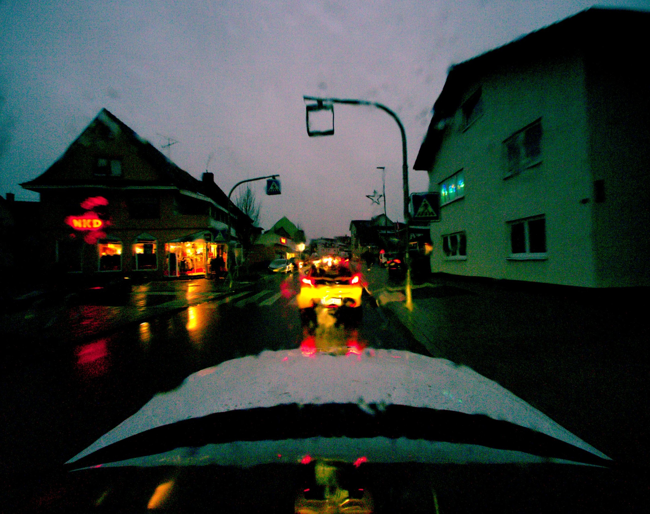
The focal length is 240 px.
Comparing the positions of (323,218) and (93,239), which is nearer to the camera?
(323,218)

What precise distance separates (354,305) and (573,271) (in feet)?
18.6

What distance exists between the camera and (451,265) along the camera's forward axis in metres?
12.0

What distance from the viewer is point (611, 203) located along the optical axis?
5.80 meters

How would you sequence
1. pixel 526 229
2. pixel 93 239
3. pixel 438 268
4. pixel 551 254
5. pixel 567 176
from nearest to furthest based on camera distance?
pixel 567 176 < pixel 551 254 < pixel 526 229 < pixel 438 268 < pixel 93 239

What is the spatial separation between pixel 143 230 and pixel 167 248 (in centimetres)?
280

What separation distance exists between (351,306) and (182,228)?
18020 millimetres

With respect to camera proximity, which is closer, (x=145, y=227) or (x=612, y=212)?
(x=612, y=212)

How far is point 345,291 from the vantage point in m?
6.18

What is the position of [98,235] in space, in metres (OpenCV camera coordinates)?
(-17.40, -1.50, 18.35)

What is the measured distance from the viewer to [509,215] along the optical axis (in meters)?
8.23

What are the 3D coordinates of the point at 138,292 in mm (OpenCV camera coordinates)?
(-9231, 1737, 11768)

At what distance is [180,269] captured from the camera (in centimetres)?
1859

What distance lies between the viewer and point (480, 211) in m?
9.68

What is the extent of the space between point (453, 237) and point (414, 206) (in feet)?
21.7

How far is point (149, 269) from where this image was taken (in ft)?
60.2

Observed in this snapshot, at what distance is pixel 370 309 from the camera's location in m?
7.09

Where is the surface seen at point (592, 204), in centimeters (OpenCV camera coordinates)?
(626, -120, 578)

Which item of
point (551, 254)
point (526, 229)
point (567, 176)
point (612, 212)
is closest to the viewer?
point (612, 212)

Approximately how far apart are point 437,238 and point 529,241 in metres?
5.73

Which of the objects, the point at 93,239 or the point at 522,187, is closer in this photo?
the point at 522,187

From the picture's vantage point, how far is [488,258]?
9284 millimetres

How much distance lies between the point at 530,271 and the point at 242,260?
81.7 feet
